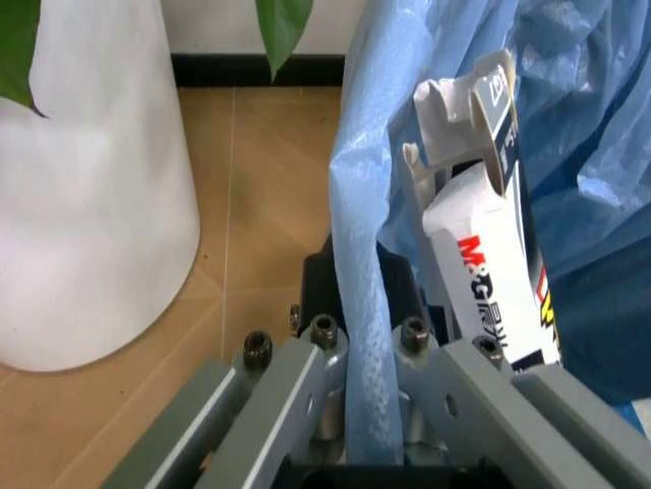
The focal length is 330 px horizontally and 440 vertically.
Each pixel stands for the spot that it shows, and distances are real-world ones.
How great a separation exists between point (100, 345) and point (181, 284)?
0.420 ft

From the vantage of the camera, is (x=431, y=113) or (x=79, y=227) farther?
(x=79, y=227)

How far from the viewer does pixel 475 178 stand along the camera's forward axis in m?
0.10

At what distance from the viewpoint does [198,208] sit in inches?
24.61

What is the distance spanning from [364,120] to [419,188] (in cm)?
3.3

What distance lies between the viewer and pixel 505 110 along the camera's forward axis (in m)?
0.09

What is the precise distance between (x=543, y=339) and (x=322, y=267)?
3.07 inches

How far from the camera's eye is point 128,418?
1.456 ft

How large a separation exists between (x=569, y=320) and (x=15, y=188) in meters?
0.45

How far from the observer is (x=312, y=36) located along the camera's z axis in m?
0.77

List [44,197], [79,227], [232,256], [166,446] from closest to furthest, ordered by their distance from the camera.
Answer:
[166,446], [44,197], [79,227], [232,256]

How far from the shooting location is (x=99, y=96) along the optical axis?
0.30 metres

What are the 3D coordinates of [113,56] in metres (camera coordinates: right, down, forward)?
(-0.200, -0.135, 0.307)

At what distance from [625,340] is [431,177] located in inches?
6.89

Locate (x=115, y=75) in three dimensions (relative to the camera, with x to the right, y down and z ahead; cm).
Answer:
(-20.3, -12.4, 31.5)

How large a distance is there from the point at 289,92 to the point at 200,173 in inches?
11.35

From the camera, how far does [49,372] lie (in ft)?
1.51

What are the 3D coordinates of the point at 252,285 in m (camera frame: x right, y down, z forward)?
(-0.121, 0.050, 0.558)

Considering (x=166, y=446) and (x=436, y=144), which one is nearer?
(x=166, y=446)

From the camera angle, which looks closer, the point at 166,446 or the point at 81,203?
the point at 166,446

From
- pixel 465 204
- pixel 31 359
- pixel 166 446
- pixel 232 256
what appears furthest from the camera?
pixel 232 256

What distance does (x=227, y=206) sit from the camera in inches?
24.92

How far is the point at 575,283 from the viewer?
0.21 metres
